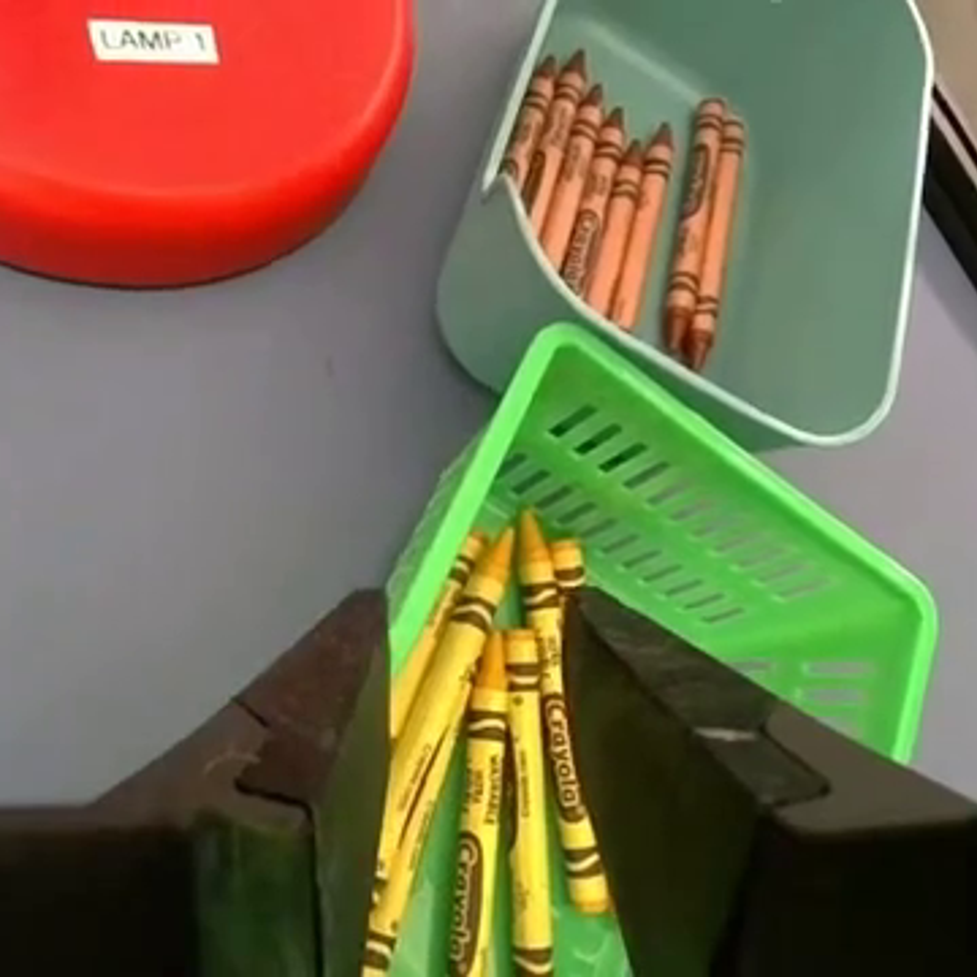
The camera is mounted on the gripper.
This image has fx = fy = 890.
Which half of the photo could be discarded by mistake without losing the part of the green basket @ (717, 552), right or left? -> Left
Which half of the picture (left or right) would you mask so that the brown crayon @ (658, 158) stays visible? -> Left
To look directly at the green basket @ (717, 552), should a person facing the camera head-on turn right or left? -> Left
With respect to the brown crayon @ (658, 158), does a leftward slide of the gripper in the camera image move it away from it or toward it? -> Away from it
